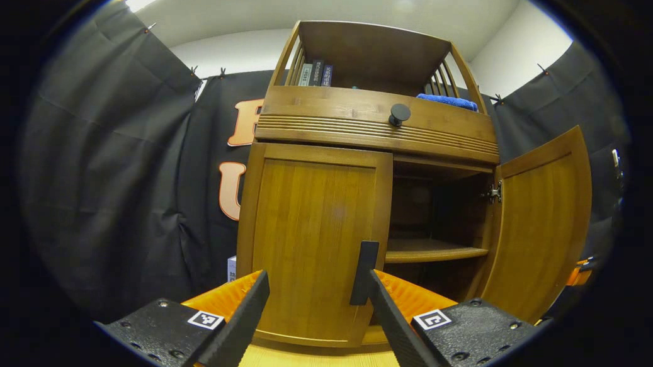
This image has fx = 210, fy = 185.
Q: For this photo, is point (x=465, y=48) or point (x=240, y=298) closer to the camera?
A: point (x=240, y=298)
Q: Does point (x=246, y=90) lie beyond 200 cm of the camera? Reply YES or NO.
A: NO
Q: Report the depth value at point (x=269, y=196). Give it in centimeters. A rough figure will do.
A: 35
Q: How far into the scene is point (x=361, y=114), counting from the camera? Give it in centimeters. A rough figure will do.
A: 37
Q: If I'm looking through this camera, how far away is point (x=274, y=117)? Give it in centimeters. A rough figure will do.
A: 38
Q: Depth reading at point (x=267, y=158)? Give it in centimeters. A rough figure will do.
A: 36
